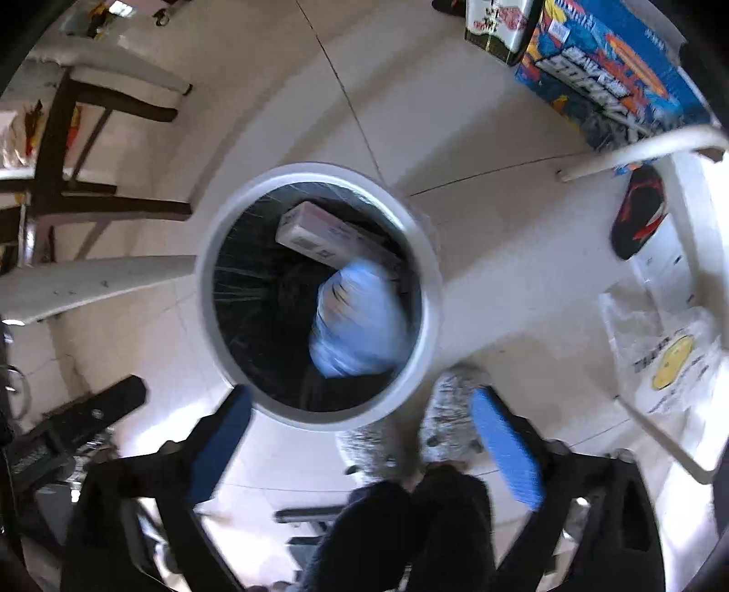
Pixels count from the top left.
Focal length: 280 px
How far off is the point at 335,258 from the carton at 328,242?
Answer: About 3.5 cm.
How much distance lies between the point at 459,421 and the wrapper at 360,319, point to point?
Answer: About 30.9 cm.
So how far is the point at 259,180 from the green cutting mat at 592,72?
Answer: Not found.
